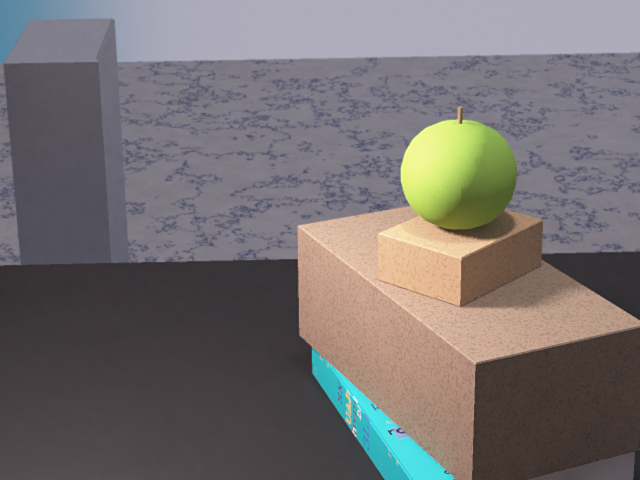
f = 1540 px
please estimate depth for the surface at (x=61, y=118)
Tell me briefly. I'd estimate 2.05m.
Say how far the surface at (x=590, y=279) is from the box at (x=475, y=361). Tell me briefly. approx 0.40m
Which is further into the scene, the surface at (x=222, y=66) or the surface at (x=634, y=363)? Tell me briefly. That's the surface at (x=222, y=66).
Please tell me the depth of the box at (x=475, y=361) as seen from the camera. Tell me briefly. I'd say 0.84m.
If you stretched a string from the surface at (x=559, y=378) straight to the surface at (x=61, y=118), how long would it be? Tell me briefly. Straight line: 1.30m.
How far is the surface at (x=590, y=279) from me, looking through this camera? Tell me briefly. Depth: 1.22m.
Compute the norm of the vector from the surface at (x=44, y=242) to the surface at (x=634, y=363). Tell me briefly. Looks like 1.35m.
Which object, the surface at (x=44, y=242) or the surface at (x=612, y=138), has more distance to the camera? Tell me briefly. The surface at (x=612, y=138) lies farther out.
